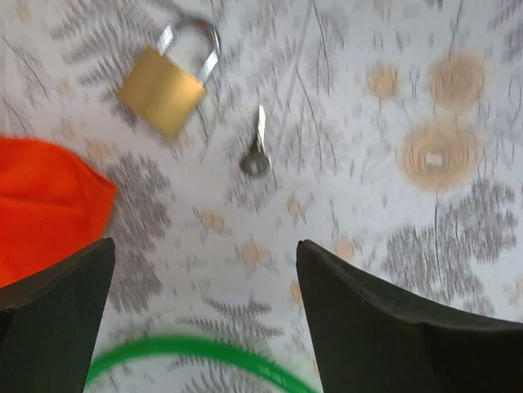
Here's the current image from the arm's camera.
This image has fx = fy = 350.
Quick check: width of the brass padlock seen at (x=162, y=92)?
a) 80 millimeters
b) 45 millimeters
b
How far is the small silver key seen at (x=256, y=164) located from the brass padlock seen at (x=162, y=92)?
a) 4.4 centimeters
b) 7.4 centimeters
b
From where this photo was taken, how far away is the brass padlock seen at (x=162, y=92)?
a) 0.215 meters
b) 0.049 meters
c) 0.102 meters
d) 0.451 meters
a
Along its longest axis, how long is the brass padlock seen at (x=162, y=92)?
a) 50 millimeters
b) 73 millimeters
b
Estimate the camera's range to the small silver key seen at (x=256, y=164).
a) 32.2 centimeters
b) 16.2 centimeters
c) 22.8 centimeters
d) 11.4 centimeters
c
